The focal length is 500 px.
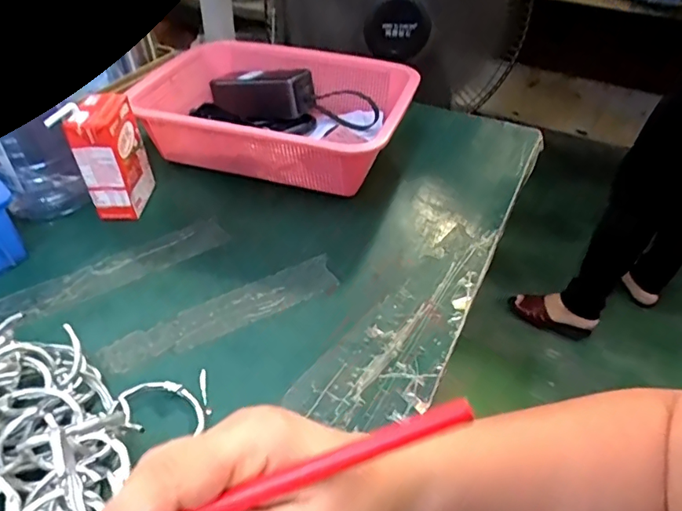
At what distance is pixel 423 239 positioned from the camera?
1.634ft

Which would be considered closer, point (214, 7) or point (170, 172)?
point (170, 172)

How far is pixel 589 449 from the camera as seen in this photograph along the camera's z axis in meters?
0.258

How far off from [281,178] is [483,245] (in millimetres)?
222

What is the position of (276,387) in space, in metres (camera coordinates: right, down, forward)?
(-0.048, 0.098, 0.373)

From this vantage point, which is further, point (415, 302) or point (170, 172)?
point (170, 172)

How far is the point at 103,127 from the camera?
451mm

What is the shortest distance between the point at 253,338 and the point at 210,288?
0.071m

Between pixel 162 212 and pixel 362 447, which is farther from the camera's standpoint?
pixel 162 212

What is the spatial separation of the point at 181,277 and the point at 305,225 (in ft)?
0.431

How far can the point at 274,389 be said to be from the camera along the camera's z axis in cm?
37.1

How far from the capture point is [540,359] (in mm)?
1269

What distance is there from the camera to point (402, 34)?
0.696m

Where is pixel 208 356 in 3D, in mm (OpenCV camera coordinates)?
(-103, 79, 393)

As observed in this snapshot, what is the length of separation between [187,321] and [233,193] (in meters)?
0.183

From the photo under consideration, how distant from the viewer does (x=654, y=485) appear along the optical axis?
9.82 inches

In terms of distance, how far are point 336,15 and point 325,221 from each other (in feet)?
1.233

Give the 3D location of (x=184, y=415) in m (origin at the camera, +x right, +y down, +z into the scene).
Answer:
(-0.110, 0.113, 0.354)

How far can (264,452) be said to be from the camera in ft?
0.618

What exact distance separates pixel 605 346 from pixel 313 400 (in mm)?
1174

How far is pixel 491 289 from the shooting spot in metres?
1.382

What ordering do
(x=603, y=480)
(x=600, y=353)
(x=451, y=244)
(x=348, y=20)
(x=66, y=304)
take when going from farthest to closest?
(x=600, y=353)
(x=348, y=20)
(x=451, y=244)
(x=66, y=304)
(x=603, y=480)

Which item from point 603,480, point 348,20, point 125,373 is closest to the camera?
point 603,480
